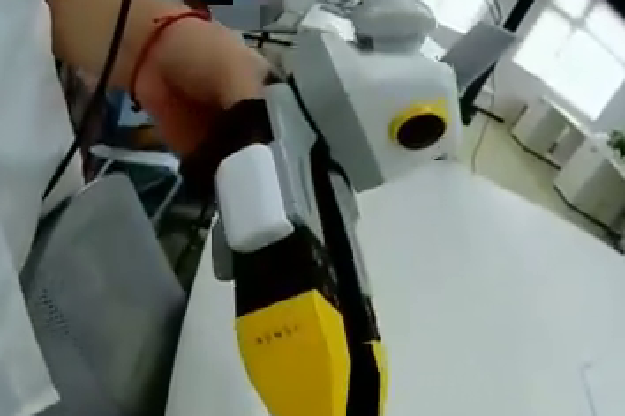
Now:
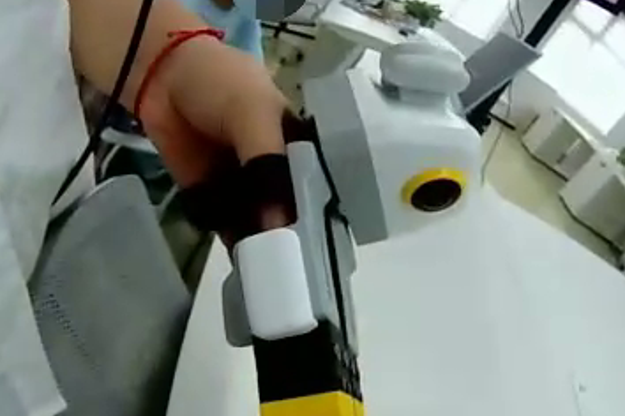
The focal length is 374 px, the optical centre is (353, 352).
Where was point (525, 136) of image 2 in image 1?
[514, 128]
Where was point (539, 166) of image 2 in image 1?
[531, 157]
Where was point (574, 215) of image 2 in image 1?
[569, 203]
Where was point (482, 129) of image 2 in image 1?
[469, 118]
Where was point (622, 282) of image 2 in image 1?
[621, 261]
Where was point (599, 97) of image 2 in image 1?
[584, 83]
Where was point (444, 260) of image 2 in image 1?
[439, 247]
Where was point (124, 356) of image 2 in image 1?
[120, 355]
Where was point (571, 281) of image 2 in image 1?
[569, 263]
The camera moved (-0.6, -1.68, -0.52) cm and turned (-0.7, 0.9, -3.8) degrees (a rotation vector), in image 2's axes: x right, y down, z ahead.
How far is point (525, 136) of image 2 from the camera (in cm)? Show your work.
Match in image 1: (514, 128)
Lens distortion: too large to triangulate
Depth by eye ≈ 380.9 cm
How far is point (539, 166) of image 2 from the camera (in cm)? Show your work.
Match in image 1: (531, 157)
Lens distortion: too large to triangulate
Depth by eye ≈ 367.4 cm
